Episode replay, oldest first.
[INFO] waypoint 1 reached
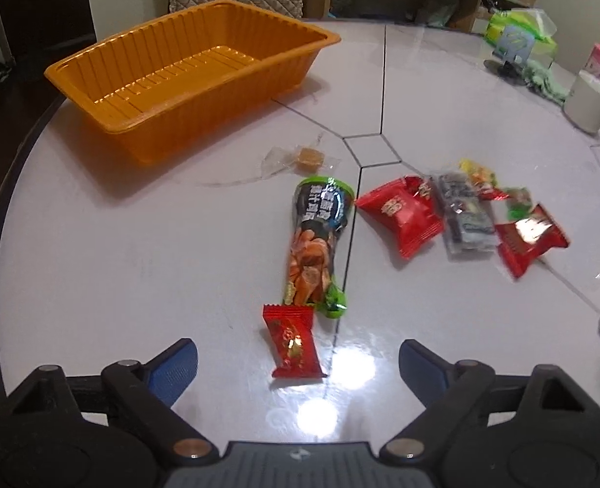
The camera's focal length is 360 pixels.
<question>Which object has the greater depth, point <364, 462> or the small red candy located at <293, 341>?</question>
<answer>The small red candy located at <293, 341></answer>
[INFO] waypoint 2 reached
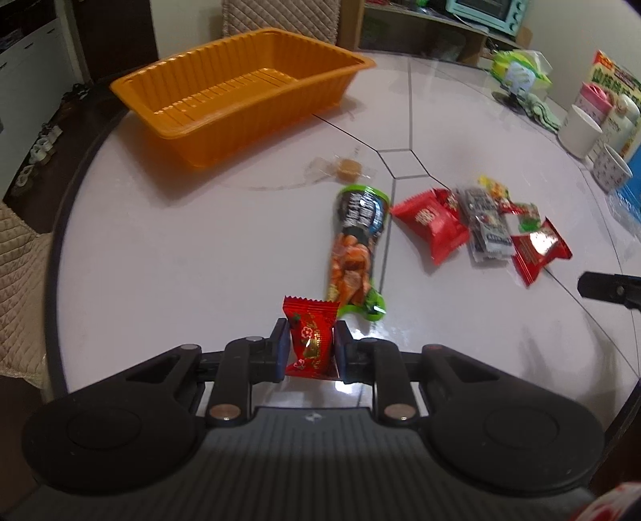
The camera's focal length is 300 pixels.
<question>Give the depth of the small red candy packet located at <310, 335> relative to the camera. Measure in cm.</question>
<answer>14.2 centimetres</answer>
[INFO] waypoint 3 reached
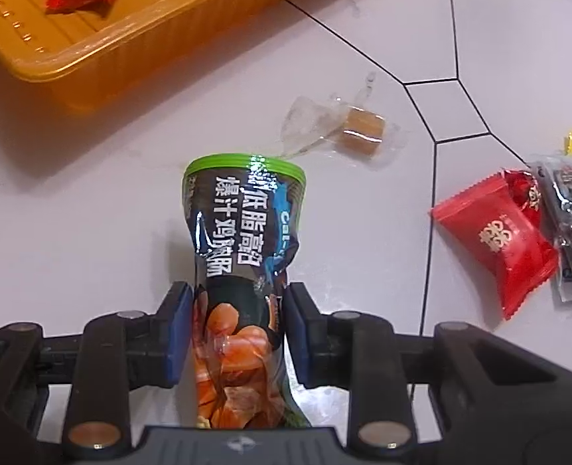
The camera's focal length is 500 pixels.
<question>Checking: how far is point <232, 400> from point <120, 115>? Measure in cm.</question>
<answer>16.7 centimetres</answer>
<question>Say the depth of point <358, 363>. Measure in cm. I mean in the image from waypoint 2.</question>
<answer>9.8 centimetres</answer>
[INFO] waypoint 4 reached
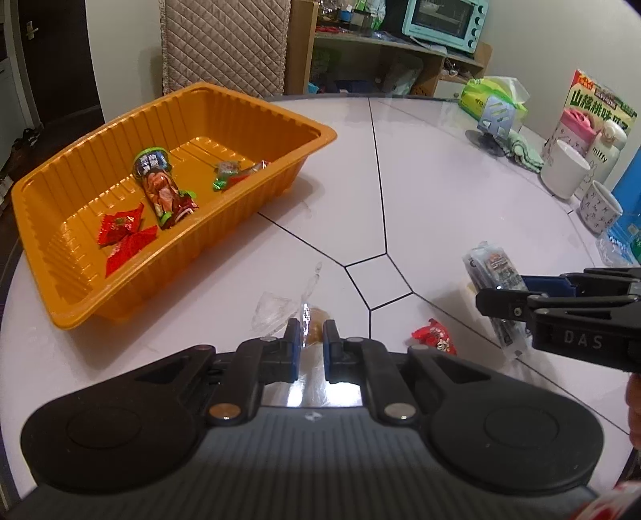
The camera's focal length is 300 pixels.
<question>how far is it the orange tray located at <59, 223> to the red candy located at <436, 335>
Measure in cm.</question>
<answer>37.2 centimetres</answer>
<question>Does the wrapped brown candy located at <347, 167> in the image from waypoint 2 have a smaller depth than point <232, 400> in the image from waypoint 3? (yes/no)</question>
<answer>No</answer>
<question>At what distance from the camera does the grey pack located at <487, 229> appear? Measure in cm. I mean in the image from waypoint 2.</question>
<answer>23.2 centimetres</answer>
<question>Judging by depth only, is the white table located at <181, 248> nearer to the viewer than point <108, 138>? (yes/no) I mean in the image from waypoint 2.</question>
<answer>Yes</answer>
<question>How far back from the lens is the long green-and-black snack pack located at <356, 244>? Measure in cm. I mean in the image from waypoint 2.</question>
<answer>20.5 centimetres</answer>
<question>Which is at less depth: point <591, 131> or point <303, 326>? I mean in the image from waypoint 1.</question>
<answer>Point <303, 326></answer>
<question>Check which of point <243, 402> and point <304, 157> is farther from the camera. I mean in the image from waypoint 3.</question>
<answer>Point <304, 157></answer>
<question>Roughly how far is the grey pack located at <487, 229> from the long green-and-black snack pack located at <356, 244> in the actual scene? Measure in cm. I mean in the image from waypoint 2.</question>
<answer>12.8 centimetres</answer>
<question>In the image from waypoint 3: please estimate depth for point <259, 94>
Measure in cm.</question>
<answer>26.3 centimetres</answer>
